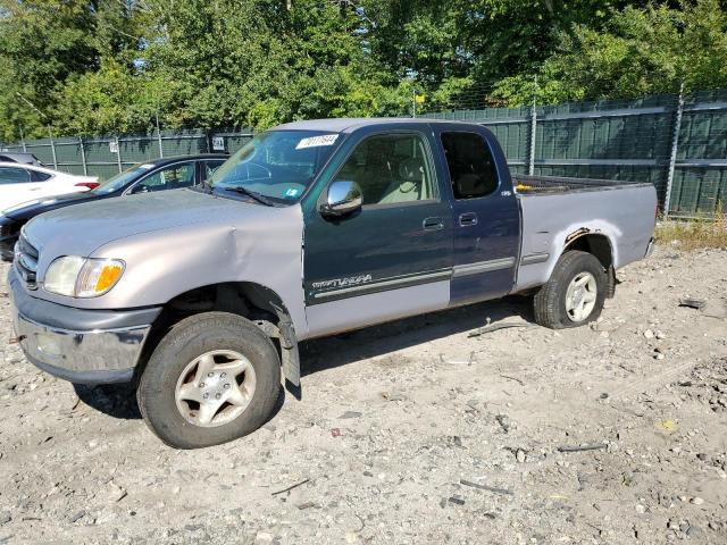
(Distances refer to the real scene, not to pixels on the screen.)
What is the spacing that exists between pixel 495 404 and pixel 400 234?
1350 millimetres

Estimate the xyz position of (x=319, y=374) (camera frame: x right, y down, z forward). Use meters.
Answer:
(-0.34, 0.79, 4.53)

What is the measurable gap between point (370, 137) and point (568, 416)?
231 cm

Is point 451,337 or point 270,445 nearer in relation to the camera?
point 270,445

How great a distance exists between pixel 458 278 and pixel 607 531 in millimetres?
2093

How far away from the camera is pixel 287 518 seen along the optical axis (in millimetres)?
2869

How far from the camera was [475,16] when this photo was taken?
19688mm

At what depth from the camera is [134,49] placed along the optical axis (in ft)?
112

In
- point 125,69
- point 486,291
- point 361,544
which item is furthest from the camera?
point 125,69

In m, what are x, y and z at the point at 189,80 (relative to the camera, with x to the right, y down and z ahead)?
(-6.21, -6.86, 20.72)

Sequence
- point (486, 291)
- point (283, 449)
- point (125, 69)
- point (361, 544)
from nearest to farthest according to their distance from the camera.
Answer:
1. point (361, 544)
2. point (283, 449)
3. point (486, 291)
4. point (125, 69)

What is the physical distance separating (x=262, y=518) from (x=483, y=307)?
3.81 metres

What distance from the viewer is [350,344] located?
512 cm

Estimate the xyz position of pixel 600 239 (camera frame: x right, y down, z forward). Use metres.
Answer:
(2.25, -0.32, 5.54)

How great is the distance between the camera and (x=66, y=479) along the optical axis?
3.20 m

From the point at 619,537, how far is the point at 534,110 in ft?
36.1

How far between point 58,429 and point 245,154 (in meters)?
2.35

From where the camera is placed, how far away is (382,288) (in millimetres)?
4023

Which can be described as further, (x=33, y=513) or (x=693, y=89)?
(x=693, y=89)

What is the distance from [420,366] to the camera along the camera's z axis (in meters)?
4.66

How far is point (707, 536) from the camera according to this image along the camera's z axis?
272 cm

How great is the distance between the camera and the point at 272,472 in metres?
3.24

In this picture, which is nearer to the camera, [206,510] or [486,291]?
[206,510]
